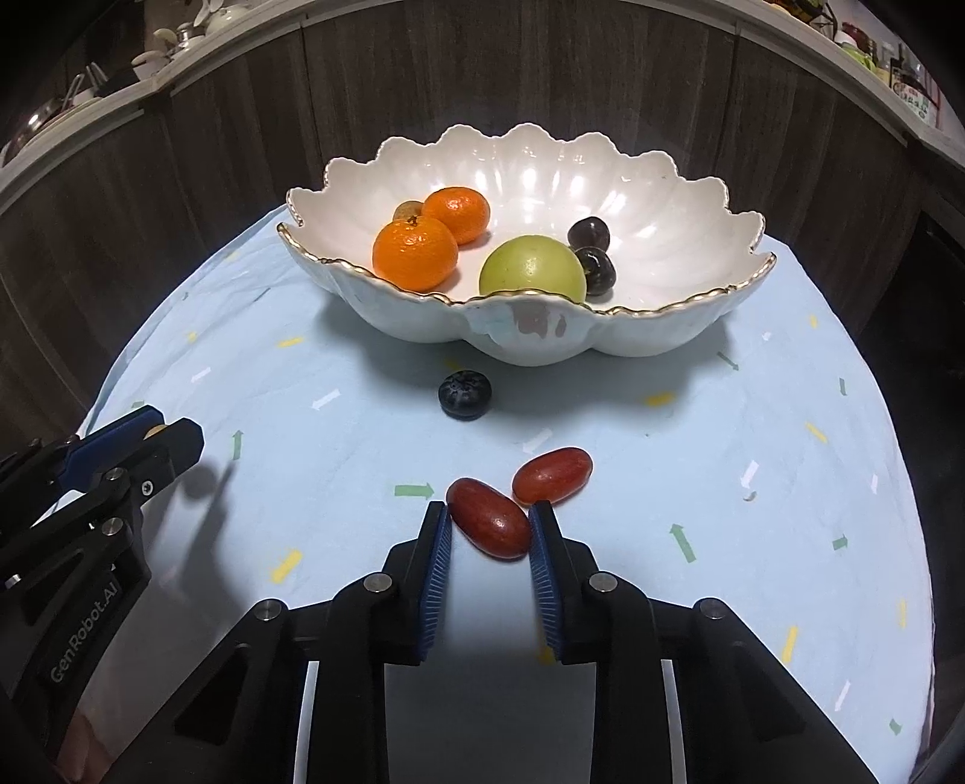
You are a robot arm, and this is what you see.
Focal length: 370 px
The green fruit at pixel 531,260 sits 14.2 cm from the camera.
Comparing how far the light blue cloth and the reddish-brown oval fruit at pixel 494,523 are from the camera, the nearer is the reddish-brown oval fruit.
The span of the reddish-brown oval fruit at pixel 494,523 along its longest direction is 3.4 cm.
